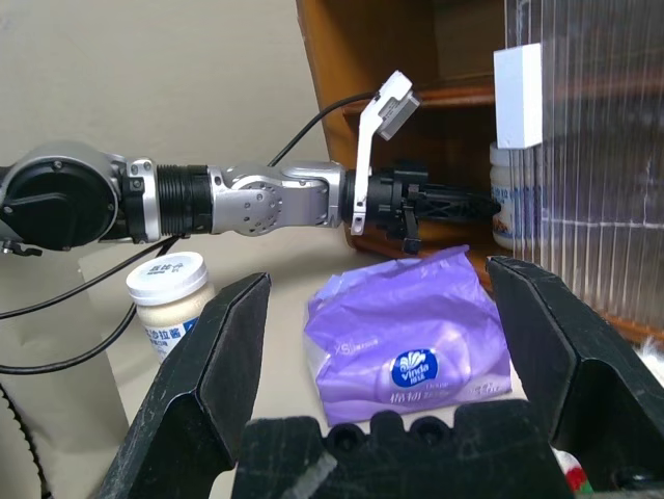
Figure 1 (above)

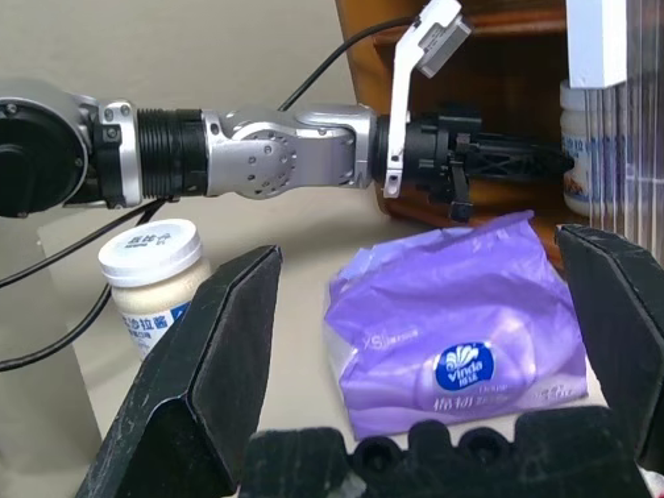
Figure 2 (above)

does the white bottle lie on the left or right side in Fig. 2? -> left
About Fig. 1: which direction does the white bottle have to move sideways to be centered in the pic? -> right
